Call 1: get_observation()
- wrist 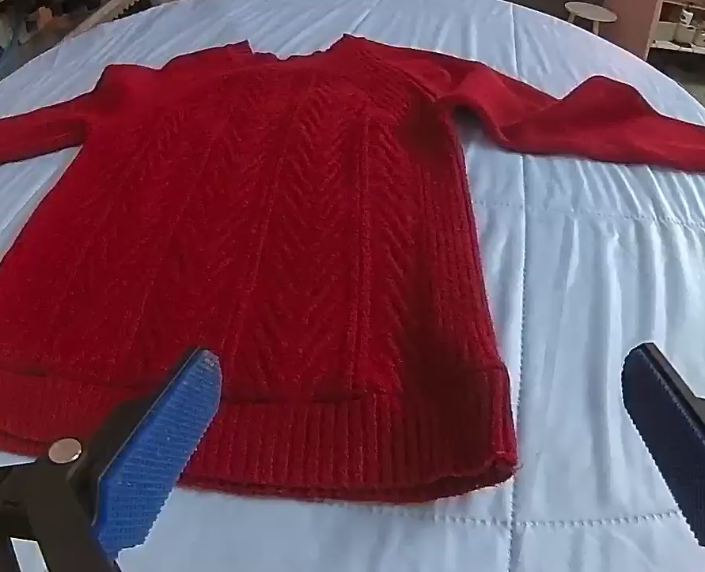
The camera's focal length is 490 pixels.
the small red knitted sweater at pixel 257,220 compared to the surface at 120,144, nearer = small red knitted sweater at pixel 257,220
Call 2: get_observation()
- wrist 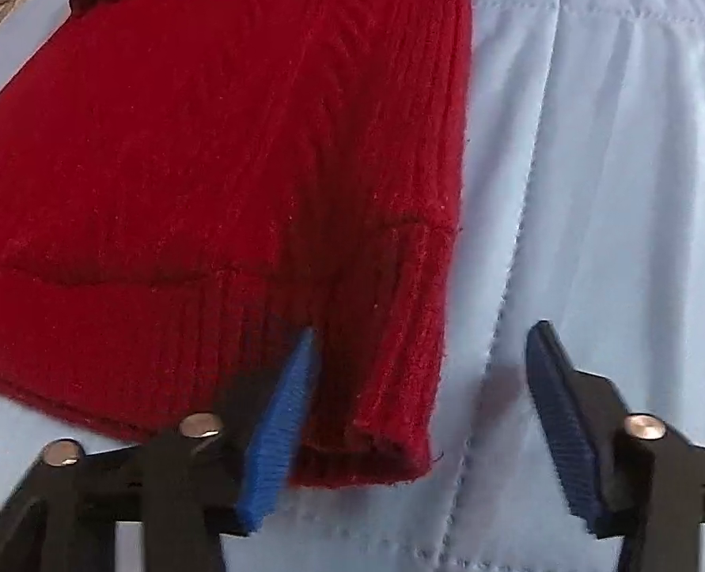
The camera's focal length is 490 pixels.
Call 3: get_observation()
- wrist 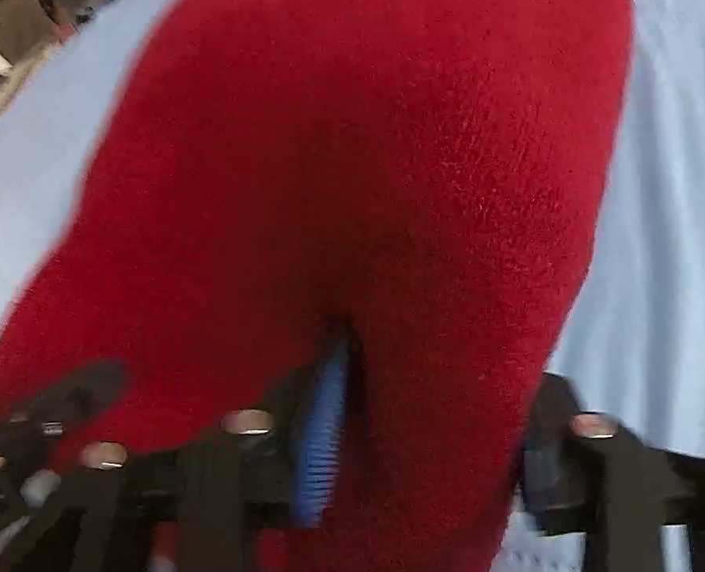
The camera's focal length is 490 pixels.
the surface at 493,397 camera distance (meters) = 0.087
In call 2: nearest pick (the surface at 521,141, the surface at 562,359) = surface at 562,359
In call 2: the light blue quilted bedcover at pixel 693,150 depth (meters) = 0.141
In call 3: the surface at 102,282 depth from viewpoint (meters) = 0.172
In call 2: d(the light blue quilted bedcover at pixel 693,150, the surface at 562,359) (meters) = 0.111
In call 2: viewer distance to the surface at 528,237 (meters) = 0.145
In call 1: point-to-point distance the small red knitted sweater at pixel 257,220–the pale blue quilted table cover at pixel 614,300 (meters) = 0.268
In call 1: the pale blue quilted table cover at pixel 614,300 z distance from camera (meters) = 0.303
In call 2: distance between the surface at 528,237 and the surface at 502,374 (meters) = 0.046
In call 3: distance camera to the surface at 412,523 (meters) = 0.090
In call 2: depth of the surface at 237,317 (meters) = 0.141
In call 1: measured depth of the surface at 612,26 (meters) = 2.051
